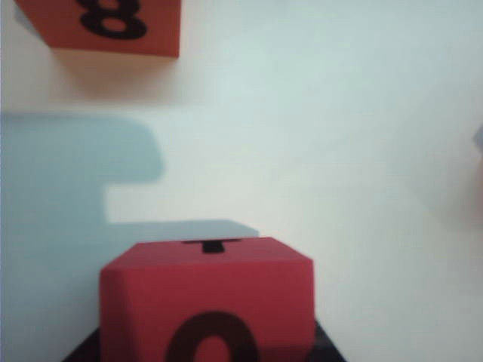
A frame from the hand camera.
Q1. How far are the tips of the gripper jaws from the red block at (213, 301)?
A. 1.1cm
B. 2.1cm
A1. B

